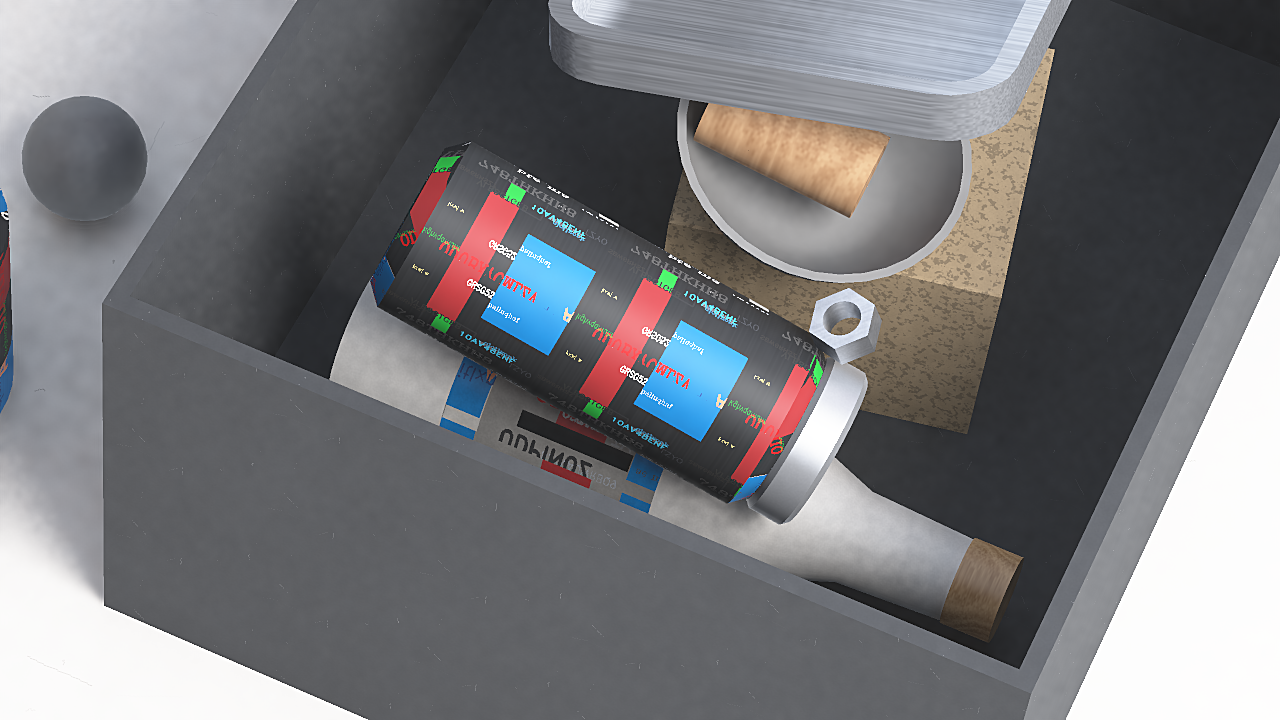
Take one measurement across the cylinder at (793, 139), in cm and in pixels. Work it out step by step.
Physical size ≈ 5.1 cm
Endpoints: (727, 106), (870, 177)
Size in the image = √((870 - 727)² + (177 - 106)²) = 160 px
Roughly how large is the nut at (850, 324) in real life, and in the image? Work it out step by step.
Physical size ≈ 2.2 cm
Endpoints: (813, 339), (878, 313)
Size in the image = √((878 - 813)² + (339 - 313)²) = 70 px
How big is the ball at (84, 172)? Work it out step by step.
Physical size ≈ 4.2 cm
Endpoints: (84, 96), (84, 220)
Size in the image = 220 - 96 = 124 px
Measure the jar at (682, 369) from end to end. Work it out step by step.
Physical size ≈ 15.3 cm
Endpoints: (407, 214), (834, 455)
Size in the image = √((834 - 407)² + (455 - 214)²) = 490 px
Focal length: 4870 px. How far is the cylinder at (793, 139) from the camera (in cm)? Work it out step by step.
Depth = focal length × physical size / size in the image = 4870 × 5.1 / 160 = 155.2 cm
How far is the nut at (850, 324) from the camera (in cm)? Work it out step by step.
Depth = focal length × physical size / size in the image = 4870 × 2.2 / 70 = 153.1 cm
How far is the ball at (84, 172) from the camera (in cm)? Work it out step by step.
Depth = focal length × physical size / size in the image = 4870 × 4.2 / 124 = 165.0 cm
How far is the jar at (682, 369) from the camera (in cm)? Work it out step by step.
Depth = focal length × physical size / size in the image = 4870 × 15.3 / 490 = 152.1 cm
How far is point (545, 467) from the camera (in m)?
1.587
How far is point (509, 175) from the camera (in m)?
1.525
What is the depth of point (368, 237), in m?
1.684
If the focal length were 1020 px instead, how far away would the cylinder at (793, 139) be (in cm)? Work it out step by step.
Depth = focal length × physical size / size in the image = 1020 × 5.1 / 160 = 32.5 cm
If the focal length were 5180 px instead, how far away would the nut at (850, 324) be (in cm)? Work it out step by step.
Depth = focal length × physical size / size in the image = 5180 × 2.2 / 70 = 162.8 cm
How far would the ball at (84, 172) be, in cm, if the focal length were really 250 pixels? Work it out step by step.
Depth = focal length × physical size / size in the image = 250 × 4.2 / 124 = 8.5 cm
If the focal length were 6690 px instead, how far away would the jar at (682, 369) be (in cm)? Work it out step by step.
Depth = focal length × physical size / size in the image = 6690 × 15.3 / 490 = 208.9 cm
